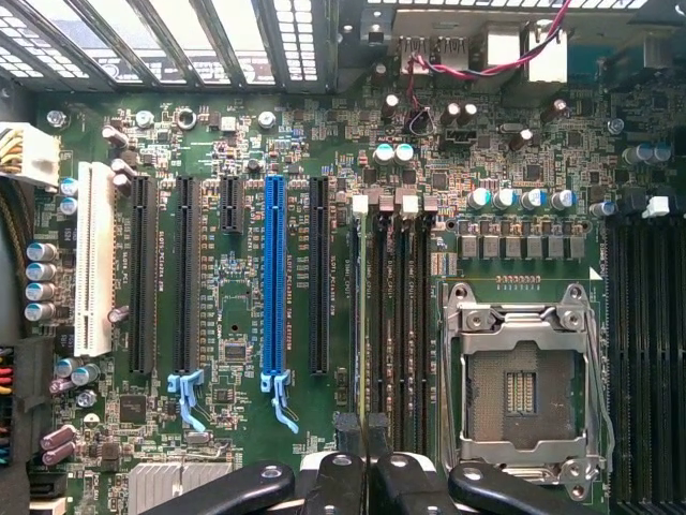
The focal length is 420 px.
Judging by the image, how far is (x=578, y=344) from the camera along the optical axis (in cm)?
19.6

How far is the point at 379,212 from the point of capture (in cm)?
18.5

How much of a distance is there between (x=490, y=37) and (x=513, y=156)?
5.6cm

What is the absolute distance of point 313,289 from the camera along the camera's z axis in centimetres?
19.7

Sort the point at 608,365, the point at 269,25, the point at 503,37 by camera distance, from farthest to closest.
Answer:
the point at 608,365, the point at 503,37, the point at 269,25

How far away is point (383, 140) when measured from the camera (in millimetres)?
204

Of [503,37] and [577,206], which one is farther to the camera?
[577,206]

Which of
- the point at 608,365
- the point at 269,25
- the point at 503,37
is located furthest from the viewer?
the point at 608,365

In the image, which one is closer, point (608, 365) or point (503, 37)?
point (503, 37)

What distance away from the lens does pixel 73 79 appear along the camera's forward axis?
0.623ft

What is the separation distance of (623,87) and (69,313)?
288mm

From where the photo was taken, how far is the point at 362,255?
0.187m

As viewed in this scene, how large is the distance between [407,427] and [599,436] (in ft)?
0.302

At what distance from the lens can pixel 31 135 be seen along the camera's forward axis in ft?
0.592

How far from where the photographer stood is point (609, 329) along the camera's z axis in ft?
0.666

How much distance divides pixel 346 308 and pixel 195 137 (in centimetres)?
10.9

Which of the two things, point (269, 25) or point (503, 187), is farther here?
point (503, 187)

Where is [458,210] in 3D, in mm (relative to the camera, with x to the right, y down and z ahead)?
(56, -25, 204)

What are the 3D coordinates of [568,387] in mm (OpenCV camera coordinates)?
(108, 60, 200)

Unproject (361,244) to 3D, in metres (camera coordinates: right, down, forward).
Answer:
(0.009, -0.008, 0.187)

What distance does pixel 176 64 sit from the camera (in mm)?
179

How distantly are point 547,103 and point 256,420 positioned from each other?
206 millimetres

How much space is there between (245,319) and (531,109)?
17.2 centimetres
